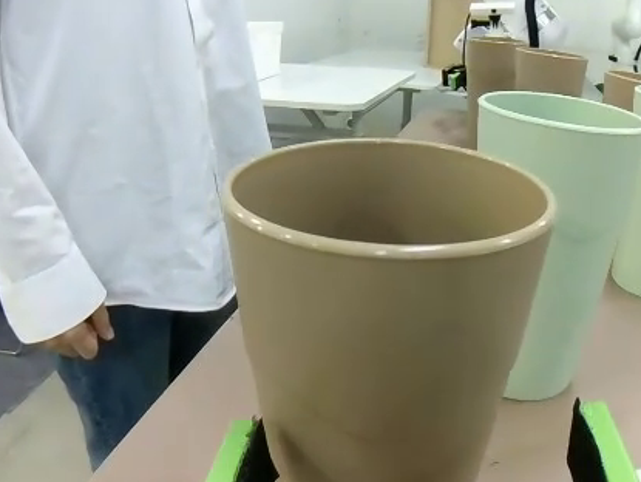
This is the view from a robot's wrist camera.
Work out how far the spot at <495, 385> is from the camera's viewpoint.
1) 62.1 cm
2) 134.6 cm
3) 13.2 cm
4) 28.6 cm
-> 3
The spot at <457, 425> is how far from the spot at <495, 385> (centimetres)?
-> 1.4 cm
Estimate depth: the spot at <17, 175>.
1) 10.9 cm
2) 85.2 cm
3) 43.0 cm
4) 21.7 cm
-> 3
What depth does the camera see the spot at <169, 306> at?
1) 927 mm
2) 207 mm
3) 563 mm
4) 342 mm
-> 3
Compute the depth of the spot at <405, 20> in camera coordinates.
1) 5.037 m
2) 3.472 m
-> 2
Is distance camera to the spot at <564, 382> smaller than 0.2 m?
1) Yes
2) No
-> 2
